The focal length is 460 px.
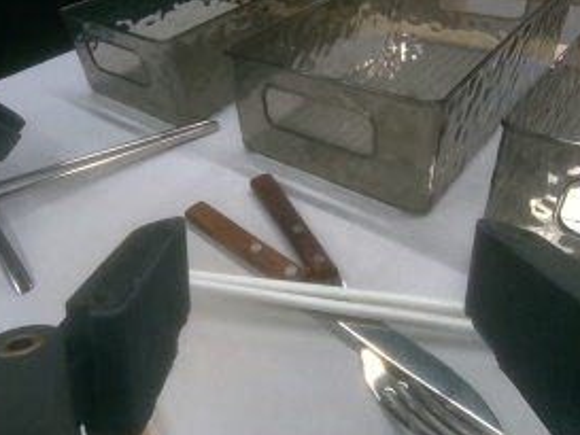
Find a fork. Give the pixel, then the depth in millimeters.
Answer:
(411,397), 190 millimeters

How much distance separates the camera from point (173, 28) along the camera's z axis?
50.2cm

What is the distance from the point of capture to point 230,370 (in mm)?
214

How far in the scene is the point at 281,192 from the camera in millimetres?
294

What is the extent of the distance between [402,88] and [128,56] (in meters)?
0.23

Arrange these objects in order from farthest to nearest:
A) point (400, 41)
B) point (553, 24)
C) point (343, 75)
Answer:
point (400, 41)
point (343, 75)
point (553, 24)

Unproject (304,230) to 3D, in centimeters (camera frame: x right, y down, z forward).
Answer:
(0.8, 0.7, 26.5)

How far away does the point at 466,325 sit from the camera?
218mm

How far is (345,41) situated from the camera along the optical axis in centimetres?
41.2

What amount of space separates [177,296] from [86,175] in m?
0.29

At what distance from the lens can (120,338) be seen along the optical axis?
0.07m

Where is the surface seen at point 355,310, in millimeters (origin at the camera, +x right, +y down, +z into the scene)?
(32, 45, 222)

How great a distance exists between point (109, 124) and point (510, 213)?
328mm

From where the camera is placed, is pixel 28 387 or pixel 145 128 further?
pixel 145 128

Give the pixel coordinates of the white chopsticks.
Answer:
(326, 293)

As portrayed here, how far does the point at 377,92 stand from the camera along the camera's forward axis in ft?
0.79

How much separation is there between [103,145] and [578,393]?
375 mm

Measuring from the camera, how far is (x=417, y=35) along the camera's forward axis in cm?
47.4
